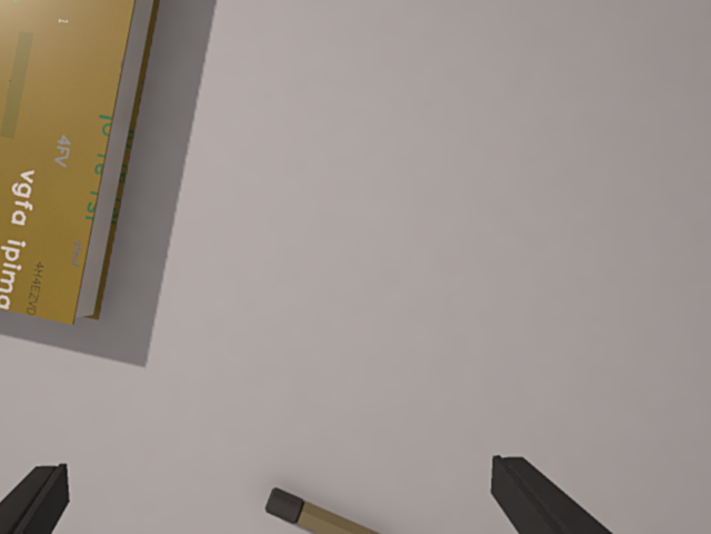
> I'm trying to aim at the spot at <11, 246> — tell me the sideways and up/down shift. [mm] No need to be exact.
That's 86 millimeters to the left and 40 millimeters up.
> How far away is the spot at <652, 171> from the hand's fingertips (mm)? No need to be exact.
I estimate 154 millimeters.
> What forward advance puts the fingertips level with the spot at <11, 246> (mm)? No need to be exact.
Estimated 78 millimeters.
